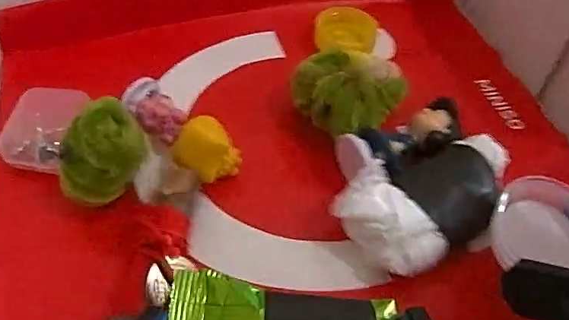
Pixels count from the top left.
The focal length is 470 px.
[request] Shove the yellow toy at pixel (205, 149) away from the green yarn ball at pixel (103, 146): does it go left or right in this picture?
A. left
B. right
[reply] B. right
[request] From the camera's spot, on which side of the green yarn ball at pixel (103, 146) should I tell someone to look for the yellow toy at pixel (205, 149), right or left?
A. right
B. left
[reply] A. right
